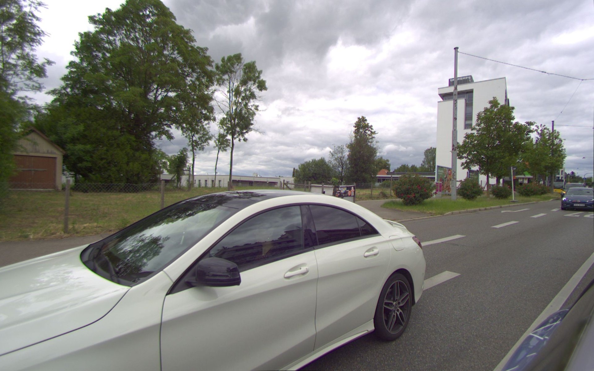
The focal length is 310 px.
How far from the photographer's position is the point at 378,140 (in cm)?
6508

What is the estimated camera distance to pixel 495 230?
1010cm

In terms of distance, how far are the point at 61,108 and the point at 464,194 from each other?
97.9 feet

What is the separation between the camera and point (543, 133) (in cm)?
4531

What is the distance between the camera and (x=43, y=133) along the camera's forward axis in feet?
65.5

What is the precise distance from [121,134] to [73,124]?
3068 millimetres

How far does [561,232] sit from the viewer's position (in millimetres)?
9703

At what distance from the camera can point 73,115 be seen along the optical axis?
20721 millimetres

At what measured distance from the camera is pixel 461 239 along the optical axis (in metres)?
8.30

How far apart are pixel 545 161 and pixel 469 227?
3650 centimetres

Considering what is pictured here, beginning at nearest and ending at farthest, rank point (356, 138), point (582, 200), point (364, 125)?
point (582, 200) → point (356, 138) → point (364, 125)

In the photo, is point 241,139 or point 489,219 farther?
point 241,139

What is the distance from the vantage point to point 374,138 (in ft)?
217

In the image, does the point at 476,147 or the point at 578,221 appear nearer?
the point at 578,221

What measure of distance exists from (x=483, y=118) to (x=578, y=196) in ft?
35.3

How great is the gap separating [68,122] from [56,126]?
0.82m

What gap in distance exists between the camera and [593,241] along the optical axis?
314 inches

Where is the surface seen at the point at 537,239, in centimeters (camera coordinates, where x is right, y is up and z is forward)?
(664, -150, 834)

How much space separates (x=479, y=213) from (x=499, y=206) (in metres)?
5.59

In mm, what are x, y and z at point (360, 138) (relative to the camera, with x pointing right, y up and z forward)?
(13034, 7965, 59021)

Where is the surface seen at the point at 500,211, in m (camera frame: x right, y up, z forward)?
(11.77, -1.58, 17.46)

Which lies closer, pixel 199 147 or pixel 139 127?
pixel 139 127

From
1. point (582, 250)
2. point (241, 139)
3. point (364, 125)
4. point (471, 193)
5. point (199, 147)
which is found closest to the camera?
point (582, 250)
